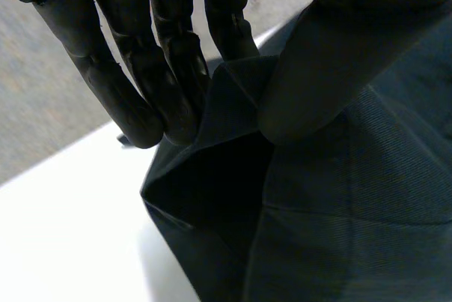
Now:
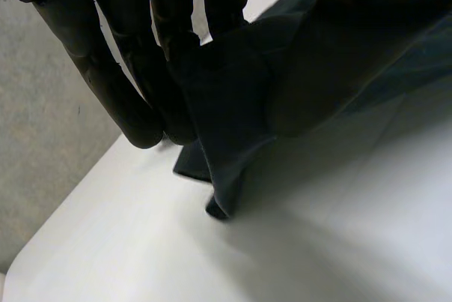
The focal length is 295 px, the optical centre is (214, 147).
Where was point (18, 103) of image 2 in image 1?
[17, 48]
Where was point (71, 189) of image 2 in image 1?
[44, 157]
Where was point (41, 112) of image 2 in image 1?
[39, 66]
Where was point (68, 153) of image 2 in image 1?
[53, 118]
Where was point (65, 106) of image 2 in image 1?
[66, 69]
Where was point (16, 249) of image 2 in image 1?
out of view
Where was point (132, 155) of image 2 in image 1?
[116, 138]
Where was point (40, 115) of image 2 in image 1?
[36, 69]
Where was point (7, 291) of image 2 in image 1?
out of view
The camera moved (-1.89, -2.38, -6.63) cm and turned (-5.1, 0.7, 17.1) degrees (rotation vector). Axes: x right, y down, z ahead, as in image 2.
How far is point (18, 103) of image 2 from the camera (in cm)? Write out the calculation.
In image 1: (17, 48)
Lens distortion: small
With the camera's turn undone = (17, 48) rotated by (5.1, -0.7, -17.1) degrees = (-18, 83)
Shift in x = -18 - 18 = -36 px
Pixels from centre = -18 - 214 = -232 px
Depth = (focal length · move right - pixels from centre · move ahead) / shift = (295 · (-1.89) - (-232) · (-6.63)) / (-36) = (-557.55 - 1538.16) / (-36) = -2095.71 / (-36) = 58.2 cm
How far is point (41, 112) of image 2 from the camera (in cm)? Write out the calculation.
In image 1: (39, 66)
Lens distortion: small
With the camera's turn undone = (39, 66) rotated by (5.1, -0.7, -17.1) degrees = (10, 95)
Shift in x = 10 - 41 = -31 px
Pixels from centre = 10 - 214 = -204 px
Depth = (focal length · move right - pixels from centre · move ahead) / shift = (295 · (-1.89) - (-204) · (-6.63)) / (-31) = (-557.55 - 1352.52) / (-31) = -1910.07 / (-31) = 61.6 cm
